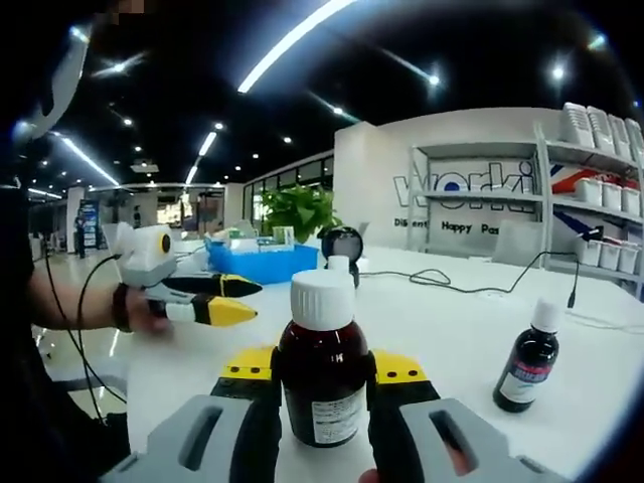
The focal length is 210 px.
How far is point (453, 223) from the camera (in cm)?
233.5
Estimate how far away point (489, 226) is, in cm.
199.0
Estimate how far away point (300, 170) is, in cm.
507.4
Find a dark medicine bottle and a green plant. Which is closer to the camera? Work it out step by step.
Dark medicine bottle: at (323, 344), depth ≈ 8.6 cm
Green plant: at (298, 206), depth ≈ 77.3 cm
Depths: 8.6 < 77.3
Closer to the camera: dark medicine bottle
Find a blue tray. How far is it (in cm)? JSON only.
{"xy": [267, 267], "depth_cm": 47.5}
